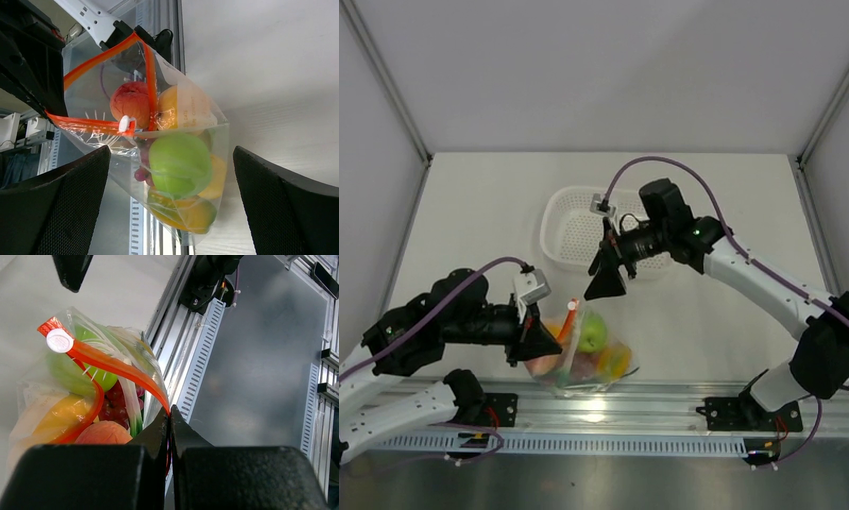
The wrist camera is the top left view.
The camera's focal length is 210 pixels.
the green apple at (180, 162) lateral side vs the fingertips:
right
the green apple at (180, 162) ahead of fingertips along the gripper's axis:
1.2 inches
